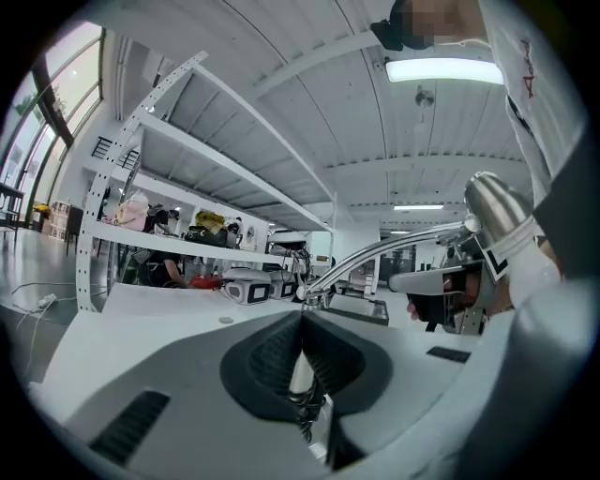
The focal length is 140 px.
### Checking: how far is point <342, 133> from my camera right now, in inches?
From where the picture was taken, point <342, 133> is about 68 inches away.

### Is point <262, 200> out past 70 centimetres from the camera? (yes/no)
Yes

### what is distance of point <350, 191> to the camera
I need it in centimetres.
In this image, the depth of point <350, 191> is roughly 341 centimetres.

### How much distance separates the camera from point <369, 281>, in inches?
Relative to the camera, point <369, 281> sits at a depth of 174 inches.

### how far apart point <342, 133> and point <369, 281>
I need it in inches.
Taking depth into account, point <342, 133> and point <369, 281> are 174 inches apart.

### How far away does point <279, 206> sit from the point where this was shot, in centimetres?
From where the picture was taken, point <279, 206> is about 109 centimetres away.

